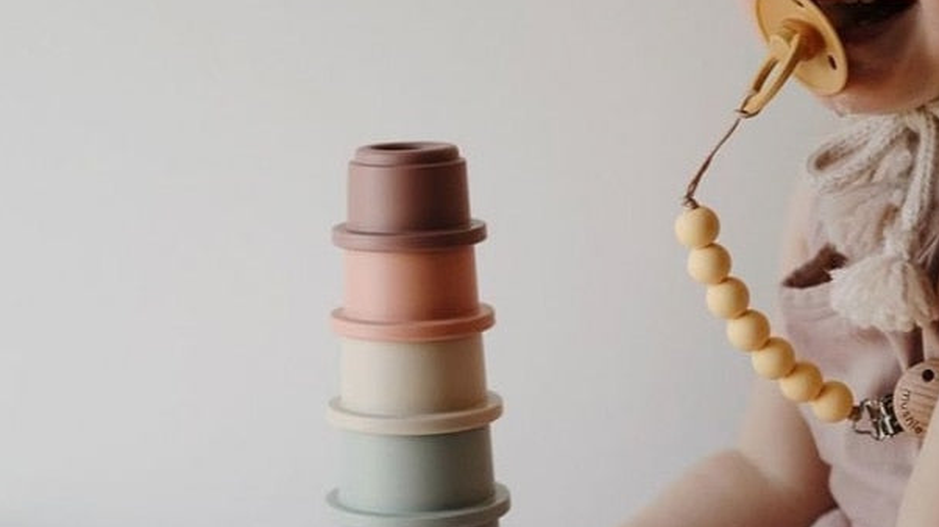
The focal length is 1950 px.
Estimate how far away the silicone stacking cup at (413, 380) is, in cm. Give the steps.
Endpoints: (339, 379), (486, 376)
Real size ≈ 7.3 cm
Apparent size = √((486 − 339)² + (379 − 376)²) = 147 px
Distance = focal length × real size ÷ apparent size = 1950 × 7.3 ÷ 147 = 96.8 cm
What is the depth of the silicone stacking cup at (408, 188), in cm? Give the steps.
Endpoints: (347, 188), (468, 188)
Real size ≈ 5.9 cm
Apparent size = 468 − 347 = 121 px
Distance = focal length × real size ÷ apparent size = 1950 × 5.9 ÷ 121 = 95.1 cm
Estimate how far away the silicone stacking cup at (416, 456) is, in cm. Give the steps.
Endpoints: (336, 456), (492, 456)
Real size ≈ 7.7 cm
Apparent size = 492 − 336 = 156 px
Distance = focal length × real size ÷ apparent size = 1950 × 7.7 ÷ 156 = 96.2 cm
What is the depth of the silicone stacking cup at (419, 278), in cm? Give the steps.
Endpoints: (342, 287), (477, 282)
Real size ≈ 6.7 cm
Apparent size = √((477 − 342)² + (287 − 282)²) = 135 px
Distance = focal length × real size ÷ apparent size = 1950 × 6.7 ÷ 135 = 96.8 cm
